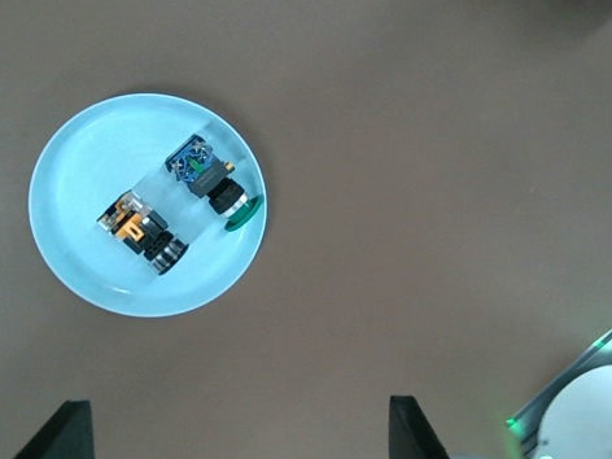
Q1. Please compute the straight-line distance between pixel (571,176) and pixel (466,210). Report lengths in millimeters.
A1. 115 mm.

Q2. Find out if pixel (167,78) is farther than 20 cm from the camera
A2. Yes.

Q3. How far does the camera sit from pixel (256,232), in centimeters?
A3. 42.2 cm.

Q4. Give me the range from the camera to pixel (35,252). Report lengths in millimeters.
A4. 397 mm.

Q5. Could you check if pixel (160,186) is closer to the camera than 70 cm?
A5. Yes.

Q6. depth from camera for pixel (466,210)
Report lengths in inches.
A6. 19.2 in.

